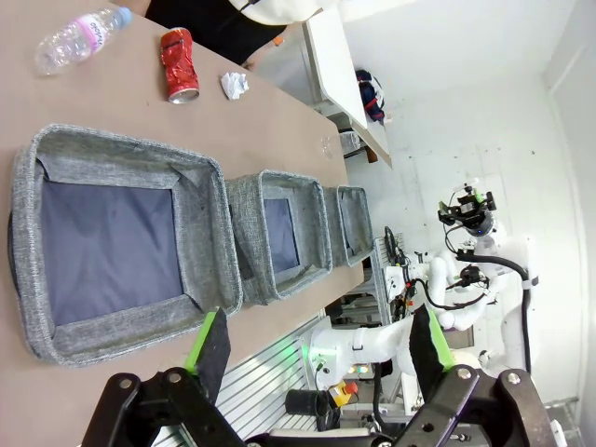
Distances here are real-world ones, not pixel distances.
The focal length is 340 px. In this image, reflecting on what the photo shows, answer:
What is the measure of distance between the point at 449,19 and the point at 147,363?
2.630m

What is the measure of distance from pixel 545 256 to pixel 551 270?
6.87 inches

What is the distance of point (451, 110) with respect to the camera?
3.291 m

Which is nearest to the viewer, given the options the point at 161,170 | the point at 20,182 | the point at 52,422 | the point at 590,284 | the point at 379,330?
the point at 20,182

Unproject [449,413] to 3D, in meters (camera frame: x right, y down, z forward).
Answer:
(0.040, 0.050, 0.076)

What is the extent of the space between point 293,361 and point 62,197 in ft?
2.706

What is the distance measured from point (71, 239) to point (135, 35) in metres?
0.342

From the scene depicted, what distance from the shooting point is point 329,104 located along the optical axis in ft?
4.690

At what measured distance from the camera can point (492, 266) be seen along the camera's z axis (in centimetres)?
85.4

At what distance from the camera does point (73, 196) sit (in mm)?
325

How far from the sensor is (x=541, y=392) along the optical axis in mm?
2891

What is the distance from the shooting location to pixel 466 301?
6.630ft

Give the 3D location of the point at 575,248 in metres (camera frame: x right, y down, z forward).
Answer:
(2.868, 0.202, 2.726)

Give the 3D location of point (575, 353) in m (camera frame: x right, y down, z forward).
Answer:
(3.080, 1.404, 2.707)

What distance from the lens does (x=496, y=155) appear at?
10.227 feet

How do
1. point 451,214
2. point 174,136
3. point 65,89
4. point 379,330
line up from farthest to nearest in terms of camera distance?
1. point 379,330
2. point 451,214
3. point 174,136
4. point 65,89

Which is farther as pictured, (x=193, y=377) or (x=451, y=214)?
(x=451, y=214)

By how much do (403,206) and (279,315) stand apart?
3.239m

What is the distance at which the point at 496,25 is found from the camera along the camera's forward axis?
1957 mm

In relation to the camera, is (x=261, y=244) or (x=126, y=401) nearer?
(x=126, y=401)

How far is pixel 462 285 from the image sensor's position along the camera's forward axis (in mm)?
1947

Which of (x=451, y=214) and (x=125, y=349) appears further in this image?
(x=451, y=214)

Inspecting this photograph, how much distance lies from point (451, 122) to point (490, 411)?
377.8cm
